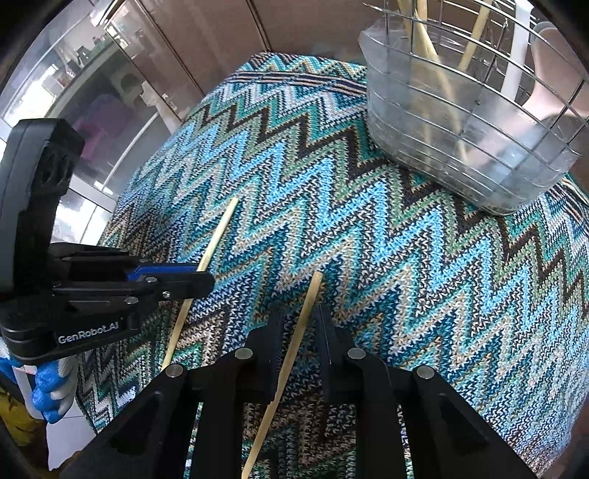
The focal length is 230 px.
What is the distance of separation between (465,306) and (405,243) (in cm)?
5.8

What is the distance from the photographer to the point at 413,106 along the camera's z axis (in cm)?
9.2

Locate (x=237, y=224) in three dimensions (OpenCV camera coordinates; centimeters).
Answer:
(-4.5, -1.9, 16.0)

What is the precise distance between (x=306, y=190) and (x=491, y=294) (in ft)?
0.485

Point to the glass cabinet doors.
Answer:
[92, 92]

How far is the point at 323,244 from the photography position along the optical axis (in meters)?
0.142

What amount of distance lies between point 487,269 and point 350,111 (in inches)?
6.62

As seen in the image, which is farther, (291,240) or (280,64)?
(280,64)

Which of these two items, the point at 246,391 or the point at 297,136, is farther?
the point at 297,136

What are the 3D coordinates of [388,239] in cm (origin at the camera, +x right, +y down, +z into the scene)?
(5.6, -0.7, 13.4)

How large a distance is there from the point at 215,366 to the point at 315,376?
7.3 cm

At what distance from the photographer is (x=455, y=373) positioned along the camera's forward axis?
0.329 feet

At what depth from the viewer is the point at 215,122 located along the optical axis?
0.668 ft

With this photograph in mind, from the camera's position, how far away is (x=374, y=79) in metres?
0.097

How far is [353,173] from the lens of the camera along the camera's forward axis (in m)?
0.151

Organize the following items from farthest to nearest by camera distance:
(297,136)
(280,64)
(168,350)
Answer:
(280,64) > (297,136) > (168,350)

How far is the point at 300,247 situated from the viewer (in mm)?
145

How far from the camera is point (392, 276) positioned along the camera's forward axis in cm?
12.7
